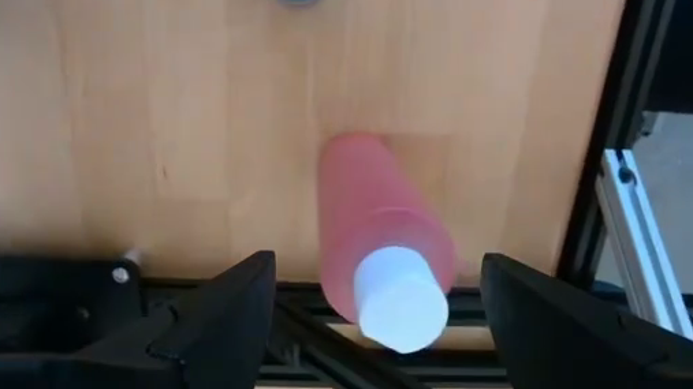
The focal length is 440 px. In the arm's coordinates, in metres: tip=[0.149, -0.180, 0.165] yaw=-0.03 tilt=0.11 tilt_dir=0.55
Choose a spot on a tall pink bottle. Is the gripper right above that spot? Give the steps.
Tall pink bottle: at (380, 251)
Spot straight below the gripper: (349, 201)
Error right in the image ≈ 0.007 m
Error up in the image ≈ -0.010 m
Image right, in the arm's axes = (cos(yaw), sin(yaw)) = (cos(-0.03), sin(-0.03)) = (1.000, -0.030)
Image up, in the arm's axes = (-sin(yaw), cos(yaw)) = (0.030, 1.000)
Move = error right × image right + error up × image up = 0.007 × (1.000, -0.030) + (-0.010) × (0.030, 1.000) = (0.007, -0.010) m
New position = tip + move = (0.149, -0.180) + (0.007, -0.010) = (0.156, -0.190) m
Distance to move = √(0.007² + (-0.010)²) = 0.012 m
Lined up (within 0.02 m)? 0.012 < 0.02, so yes
